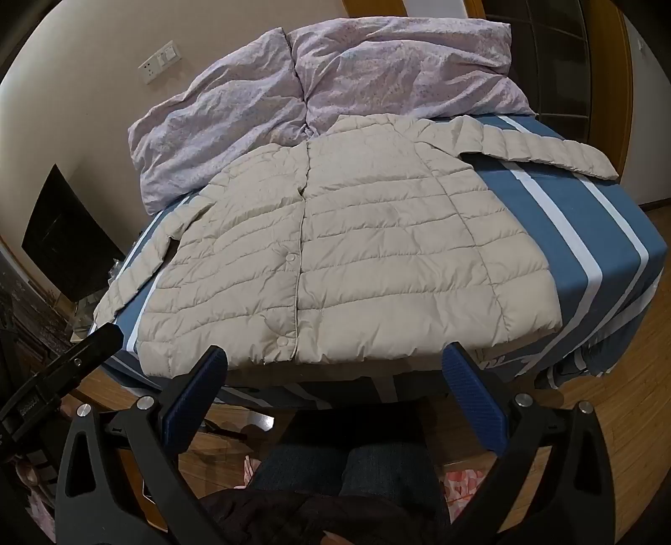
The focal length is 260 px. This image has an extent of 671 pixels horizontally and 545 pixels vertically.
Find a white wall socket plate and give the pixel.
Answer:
(162, 60)

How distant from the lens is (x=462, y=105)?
45.3 cm

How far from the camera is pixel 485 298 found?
19.7 cm

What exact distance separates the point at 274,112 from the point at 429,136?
41.1 cm

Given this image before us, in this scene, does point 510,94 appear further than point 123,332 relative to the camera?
Yes

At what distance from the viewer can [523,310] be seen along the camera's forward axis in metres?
0.176

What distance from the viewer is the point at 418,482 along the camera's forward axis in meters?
0.265

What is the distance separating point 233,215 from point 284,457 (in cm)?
42.5

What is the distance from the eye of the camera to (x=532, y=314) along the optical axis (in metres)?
0.170

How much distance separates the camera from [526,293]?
18.2cm

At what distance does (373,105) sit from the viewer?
512mm

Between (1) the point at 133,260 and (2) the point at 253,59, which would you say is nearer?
(2) the point at 253,59

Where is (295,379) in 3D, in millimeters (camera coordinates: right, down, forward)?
(-38, 105, 238)

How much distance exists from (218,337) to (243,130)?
1.909 feet

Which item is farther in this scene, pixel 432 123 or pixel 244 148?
pixel 244 148

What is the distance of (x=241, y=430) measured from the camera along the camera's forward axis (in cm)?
92.0

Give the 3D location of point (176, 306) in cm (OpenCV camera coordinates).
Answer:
(-22.6, 4.8, 32.0)

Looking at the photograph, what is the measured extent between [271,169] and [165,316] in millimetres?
353
